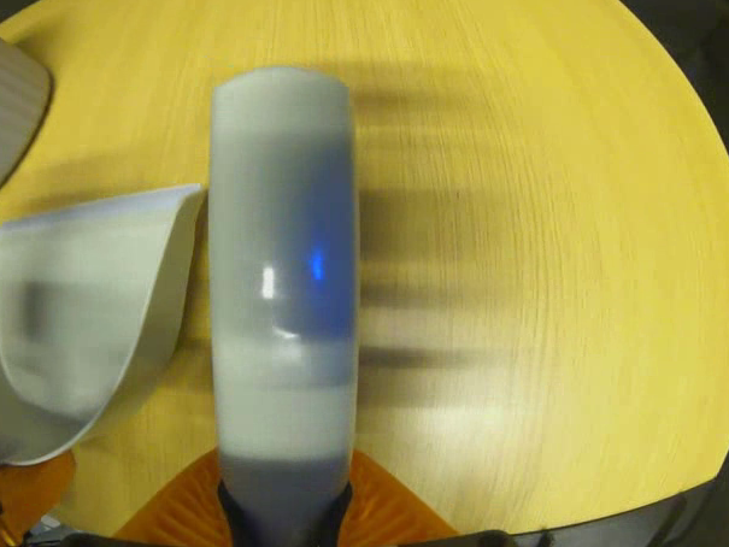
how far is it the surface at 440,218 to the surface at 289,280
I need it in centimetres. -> 12.5
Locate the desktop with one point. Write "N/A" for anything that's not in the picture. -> 562,217
